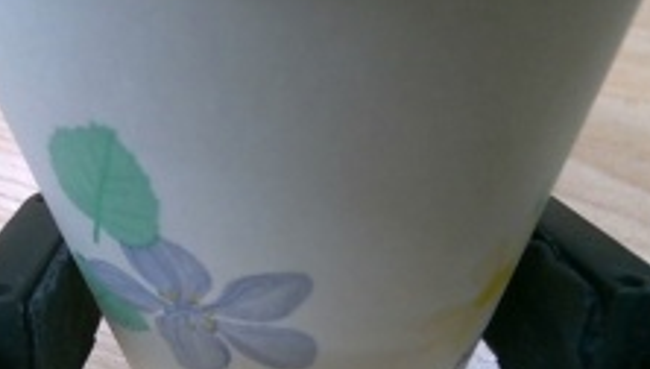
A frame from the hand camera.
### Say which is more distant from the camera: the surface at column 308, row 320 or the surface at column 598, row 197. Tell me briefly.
It's the surface at column 598, row 197.

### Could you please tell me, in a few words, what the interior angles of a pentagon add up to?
540 degrees

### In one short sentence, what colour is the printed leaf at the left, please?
The printed leaf is green.

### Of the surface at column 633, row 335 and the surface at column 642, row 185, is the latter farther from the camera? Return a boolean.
true

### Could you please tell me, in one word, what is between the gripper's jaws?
Cup

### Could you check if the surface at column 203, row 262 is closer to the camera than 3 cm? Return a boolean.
false

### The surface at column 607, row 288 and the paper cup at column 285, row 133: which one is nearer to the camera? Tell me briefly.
The paper cup at column 285, row 133 is in front.

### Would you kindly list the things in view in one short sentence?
In view are a cup with a floral print, two dark gripper jaws and a light wood-look surface.

